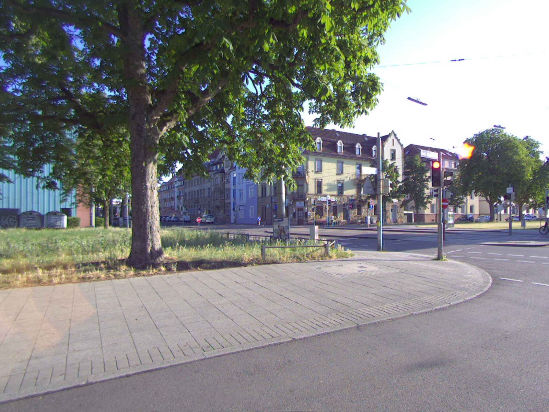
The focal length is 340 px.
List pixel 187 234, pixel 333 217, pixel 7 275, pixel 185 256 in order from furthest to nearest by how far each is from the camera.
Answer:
1. pixel 333 217
2. pixel 187 234
3. pixel 185 256
4. pixel 7 275

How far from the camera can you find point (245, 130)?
11.5 m

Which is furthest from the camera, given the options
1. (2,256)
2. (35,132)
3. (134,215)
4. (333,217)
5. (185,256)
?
(333,217)

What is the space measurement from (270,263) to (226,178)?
72341 mm

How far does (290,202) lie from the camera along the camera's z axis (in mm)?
56317

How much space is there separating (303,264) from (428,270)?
3.01 metres

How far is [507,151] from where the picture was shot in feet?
174

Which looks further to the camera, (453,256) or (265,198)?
(265,198)

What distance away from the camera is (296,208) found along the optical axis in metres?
56.2

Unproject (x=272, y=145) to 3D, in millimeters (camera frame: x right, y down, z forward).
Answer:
(-63, -1989, 11522)

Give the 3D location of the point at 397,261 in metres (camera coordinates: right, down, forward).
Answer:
(3.40, 1.46, 9.09)

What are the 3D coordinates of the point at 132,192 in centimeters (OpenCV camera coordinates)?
(-316, -29, 785)

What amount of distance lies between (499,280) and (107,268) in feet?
27.5

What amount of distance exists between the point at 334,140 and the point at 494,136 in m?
27.4

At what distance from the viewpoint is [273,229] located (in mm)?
13865

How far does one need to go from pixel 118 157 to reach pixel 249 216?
56.0m

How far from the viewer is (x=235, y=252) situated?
9.33m

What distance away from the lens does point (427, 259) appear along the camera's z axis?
987 cm

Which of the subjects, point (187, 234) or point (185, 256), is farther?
point (187, 234)

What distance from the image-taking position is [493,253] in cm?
1159

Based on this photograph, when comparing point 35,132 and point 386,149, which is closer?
point 35,132

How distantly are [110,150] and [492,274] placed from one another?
44.0 feet

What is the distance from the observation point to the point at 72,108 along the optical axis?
1084cm
